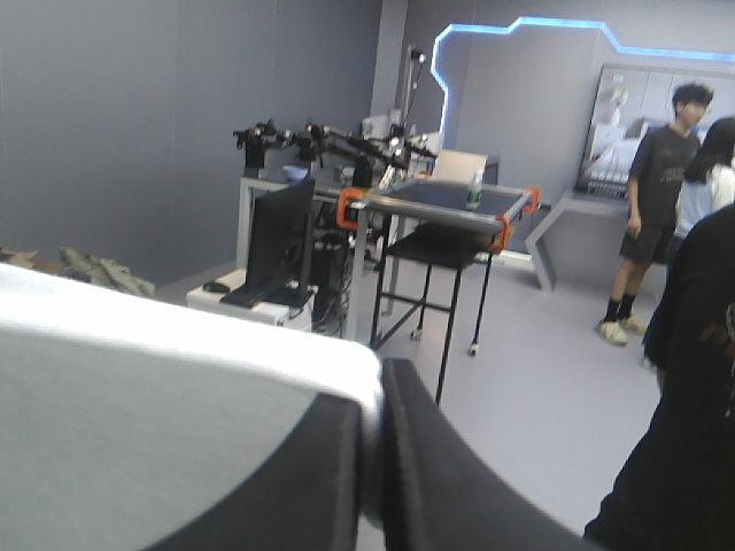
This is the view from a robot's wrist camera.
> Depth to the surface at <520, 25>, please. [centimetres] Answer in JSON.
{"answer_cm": 464.8}
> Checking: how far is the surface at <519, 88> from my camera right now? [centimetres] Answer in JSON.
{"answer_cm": 475.9}
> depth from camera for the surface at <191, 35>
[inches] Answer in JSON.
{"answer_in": 123.4}
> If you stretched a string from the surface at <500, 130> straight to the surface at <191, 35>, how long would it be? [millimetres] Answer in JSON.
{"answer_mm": 2738}
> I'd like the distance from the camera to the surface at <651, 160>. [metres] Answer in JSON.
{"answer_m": 3.549}
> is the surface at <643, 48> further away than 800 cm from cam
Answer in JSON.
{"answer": false}
